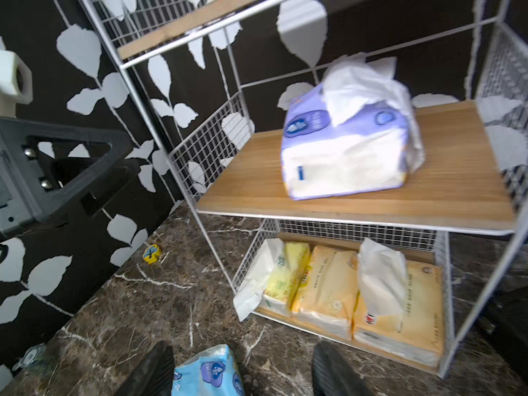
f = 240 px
<question>In image terms, is the lavender pack at [347, 144] left of the end effector? Return a boolean.</question>
<answer>false</answer>
<question>How far ahead along the tool axis is the lavender pack at [347, 144] from the TCP, in millimeters? Number only.</question>
<answer>129</answer>
